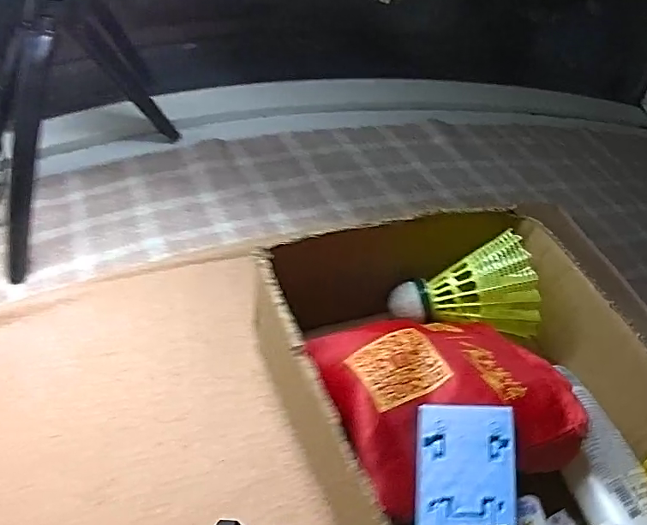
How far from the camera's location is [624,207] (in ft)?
1.600

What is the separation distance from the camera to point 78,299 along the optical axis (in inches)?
11.77

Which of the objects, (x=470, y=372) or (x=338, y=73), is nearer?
(x=470, y=372)

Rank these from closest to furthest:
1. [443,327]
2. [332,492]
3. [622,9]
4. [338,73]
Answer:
[332,492]
[443,327]
[338,73]
[622,9]

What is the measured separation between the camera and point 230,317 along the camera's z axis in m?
0.301

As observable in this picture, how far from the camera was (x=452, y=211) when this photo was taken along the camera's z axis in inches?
11.36

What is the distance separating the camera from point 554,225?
0.418 meters

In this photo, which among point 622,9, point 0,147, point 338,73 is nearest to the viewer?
point 0,147

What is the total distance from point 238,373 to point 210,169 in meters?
0.205

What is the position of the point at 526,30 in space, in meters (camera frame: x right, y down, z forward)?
(0.232, -0.295, 0.566)

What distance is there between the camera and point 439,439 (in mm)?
189

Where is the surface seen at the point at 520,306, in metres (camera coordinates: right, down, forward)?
(0.107, 0.021, 0.275)

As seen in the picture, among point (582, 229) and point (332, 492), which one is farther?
point (582, 229)

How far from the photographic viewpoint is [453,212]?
0.289m

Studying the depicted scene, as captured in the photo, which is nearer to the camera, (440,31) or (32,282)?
(32,282)

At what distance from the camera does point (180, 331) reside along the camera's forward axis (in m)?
0.289

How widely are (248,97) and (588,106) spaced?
47.2cm

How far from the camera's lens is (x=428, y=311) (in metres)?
0.288

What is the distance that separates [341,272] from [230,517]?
0.136 meters

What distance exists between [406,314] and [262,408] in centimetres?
9.3

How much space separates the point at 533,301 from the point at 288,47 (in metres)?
0.351

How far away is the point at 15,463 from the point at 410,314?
0.731ft

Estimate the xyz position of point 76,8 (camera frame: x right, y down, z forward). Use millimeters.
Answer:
(-159, -175, 292)
